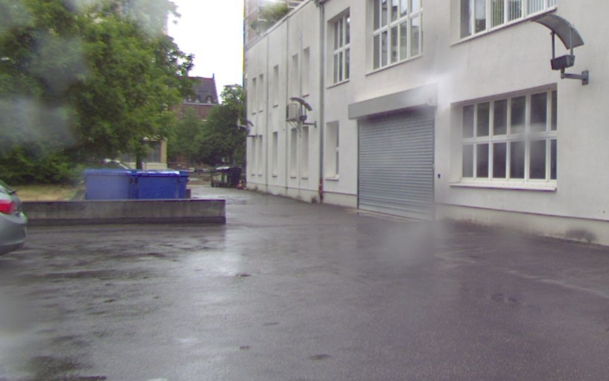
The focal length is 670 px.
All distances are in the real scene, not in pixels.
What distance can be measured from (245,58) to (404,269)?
36.0m

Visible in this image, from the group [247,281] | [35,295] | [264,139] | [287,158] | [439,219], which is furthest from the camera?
[264,139]

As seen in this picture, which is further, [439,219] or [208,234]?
[439,219]

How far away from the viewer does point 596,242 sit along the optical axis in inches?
472

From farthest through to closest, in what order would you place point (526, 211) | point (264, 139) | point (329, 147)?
point (264, 139) → point (329, 147) → point (526, 211)

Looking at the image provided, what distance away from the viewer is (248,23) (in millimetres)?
51105

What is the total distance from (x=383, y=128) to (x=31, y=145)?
1138 cm

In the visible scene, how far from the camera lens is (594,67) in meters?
11.9

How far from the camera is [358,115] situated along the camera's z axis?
77.4ft

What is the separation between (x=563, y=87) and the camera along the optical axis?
507 inches

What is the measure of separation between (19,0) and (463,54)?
1632cm

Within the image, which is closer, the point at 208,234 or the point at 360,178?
the point at 208,234

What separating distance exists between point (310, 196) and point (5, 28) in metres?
13.2

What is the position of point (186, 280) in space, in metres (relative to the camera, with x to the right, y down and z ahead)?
(-1.51, 1.15, 9.42)

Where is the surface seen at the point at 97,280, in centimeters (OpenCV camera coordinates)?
(-262, 112, 944)

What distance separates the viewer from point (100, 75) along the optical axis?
80.3ft

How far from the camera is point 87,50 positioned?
22694 millimetres

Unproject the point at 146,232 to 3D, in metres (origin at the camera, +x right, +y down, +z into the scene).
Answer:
(-3.27, 0.85, 15.29)

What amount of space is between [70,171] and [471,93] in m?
13.4

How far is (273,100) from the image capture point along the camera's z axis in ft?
123

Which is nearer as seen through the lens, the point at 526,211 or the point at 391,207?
the point at 526,211

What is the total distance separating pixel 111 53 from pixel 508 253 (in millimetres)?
16975

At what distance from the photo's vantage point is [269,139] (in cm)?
3817
